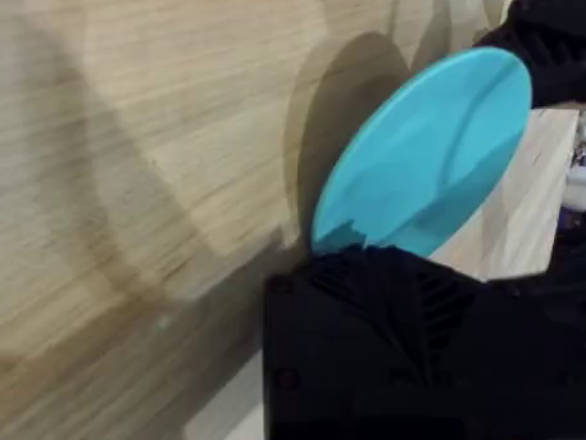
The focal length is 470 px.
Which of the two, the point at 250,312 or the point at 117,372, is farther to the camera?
the point at 250,312

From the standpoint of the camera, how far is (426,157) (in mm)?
197

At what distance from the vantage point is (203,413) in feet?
0.513

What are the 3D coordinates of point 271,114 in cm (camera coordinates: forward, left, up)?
(15.4, 0.7, 3.5)

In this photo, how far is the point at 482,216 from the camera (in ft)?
1.413

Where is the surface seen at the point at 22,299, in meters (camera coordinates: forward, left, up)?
(0.096, 0.058, -0.017)

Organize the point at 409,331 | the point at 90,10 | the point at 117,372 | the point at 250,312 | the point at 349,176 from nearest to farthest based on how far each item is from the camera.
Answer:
the point at 90,10 → the point at 117,372 → the point at 409,331 → the point at 250,312 → the point at 349,176

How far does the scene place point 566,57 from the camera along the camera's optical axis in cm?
21.8

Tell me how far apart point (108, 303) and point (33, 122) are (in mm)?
48

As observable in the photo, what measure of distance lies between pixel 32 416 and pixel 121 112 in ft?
0.242

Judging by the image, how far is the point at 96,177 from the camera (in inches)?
4.14

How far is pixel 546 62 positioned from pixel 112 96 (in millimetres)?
195

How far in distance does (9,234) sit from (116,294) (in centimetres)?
3.3

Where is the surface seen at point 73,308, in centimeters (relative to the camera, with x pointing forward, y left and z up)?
(10.7, 5.2, -2.1)

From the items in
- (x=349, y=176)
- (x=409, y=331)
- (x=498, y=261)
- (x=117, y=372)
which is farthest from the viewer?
(x=498, y=261)

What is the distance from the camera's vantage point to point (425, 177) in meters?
0.202

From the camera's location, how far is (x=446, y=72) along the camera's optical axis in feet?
0.566

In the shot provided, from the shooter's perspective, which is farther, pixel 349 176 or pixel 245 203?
pixel 349 176

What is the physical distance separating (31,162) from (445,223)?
0.579ft

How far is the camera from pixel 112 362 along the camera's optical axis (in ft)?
0.392

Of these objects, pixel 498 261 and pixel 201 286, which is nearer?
pixel 201 286

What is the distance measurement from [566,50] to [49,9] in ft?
0.707

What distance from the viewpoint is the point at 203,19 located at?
12.2 cm
